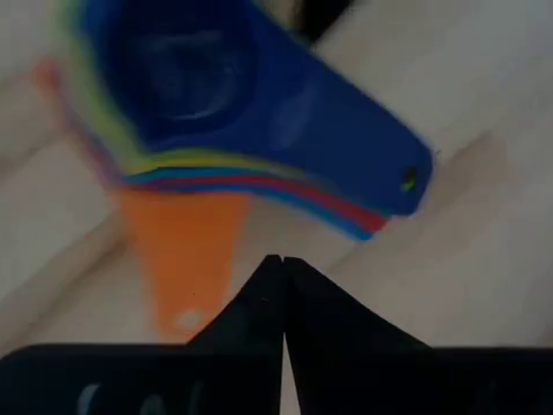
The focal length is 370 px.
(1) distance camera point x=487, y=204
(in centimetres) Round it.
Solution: 23 cm
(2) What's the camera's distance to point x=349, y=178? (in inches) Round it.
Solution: 5 in
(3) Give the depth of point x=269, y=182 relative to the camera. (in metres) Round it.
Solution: 0.13 m
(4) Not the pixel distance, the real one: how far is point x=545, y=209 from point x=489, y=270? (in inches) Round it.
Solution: 2 in
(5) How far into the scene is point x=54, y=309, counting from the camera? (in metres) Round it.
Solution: 0.17 m
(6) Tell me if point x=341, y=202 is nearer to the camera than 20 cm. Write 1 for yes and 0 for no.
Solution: 1
